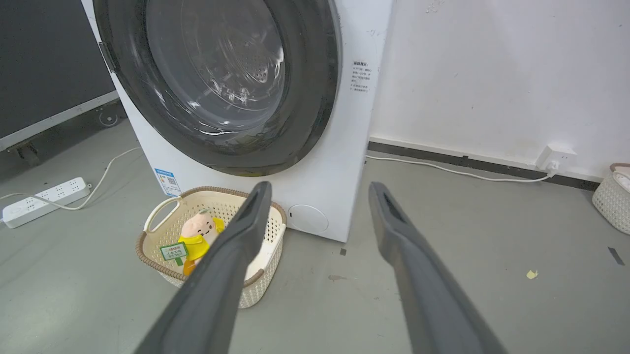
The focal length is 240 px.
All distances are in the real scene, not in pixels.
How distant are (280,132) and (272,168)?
8.6 centimetres

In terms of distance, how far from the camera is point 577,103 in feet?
2.457

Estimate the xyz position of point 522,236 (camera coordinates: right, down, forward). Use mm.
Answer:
(648, 194, 726)

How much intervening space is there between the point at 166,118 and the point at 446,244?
807mm

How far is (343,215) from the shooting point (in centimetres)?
59.7

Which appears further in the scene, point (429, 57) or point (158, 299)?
point (429, 57)

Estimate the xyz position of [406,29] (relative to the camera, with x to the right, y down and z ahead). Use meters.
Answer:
(0.302, -0.471, 0.774)

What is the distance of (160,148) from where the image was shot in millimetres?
649

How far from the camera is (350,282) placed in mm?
609

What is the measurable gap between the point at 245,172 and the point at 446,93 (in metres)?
0.753

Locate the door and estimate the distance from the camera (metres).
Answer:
(315,88), 0.376 metres

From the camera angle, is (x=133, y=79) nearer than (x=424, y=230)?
Yes

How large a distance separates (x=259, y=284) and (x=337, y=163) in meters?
0.299

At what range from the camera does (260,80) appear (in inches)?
19.54

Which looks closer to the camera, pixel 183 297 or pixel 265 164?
pixel 183 297

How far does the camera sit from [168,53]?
0.504 m

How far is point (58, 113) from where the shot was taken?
37.21 inches

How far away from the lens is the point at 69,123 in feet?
4.089
